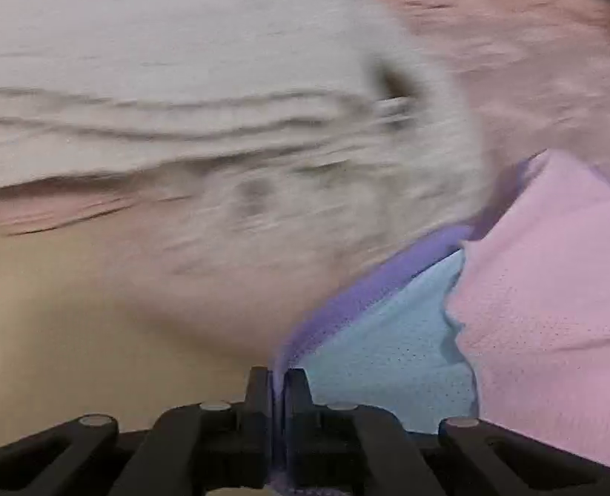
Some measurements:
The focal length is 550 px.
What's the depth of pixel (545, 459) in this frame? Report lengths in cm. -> 7.9 cm
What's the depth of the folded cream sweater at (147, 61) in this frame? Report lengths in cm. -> 22.0 cm
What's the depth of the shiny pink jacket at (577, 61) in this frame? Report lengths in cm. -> 46.7 cm
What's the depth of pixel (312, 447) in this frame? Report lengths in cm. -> 9.9 cm
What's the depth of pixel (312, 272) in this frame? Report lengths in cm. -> 22.2 cm
